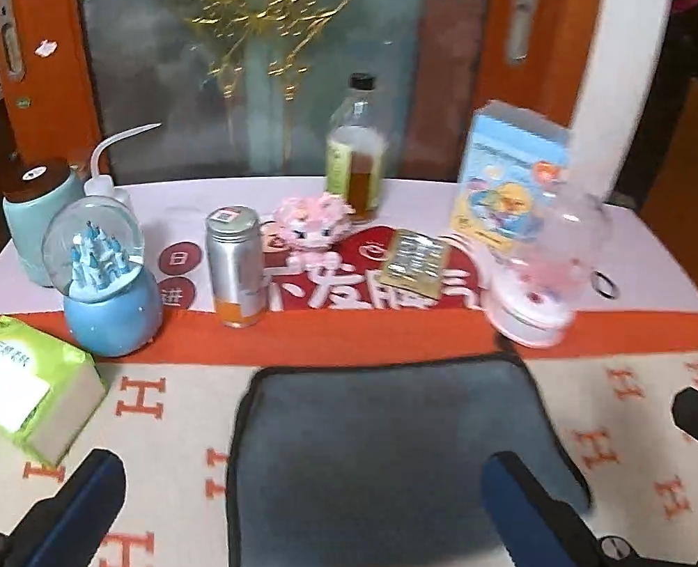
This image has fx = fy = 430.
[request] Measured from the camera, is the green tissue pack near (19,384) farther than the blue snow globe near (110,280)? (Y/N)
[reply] N.
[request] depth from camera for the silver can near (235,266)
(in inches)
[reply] 14.7
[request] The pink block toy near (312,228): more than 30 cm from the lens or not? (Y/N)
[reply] Y.
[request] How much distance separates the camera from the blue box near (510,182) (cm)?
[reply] 51.0
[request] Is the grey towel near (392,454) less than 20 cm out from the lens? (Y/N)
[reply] N.
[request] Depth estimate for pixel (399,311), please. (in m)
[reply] 0.463
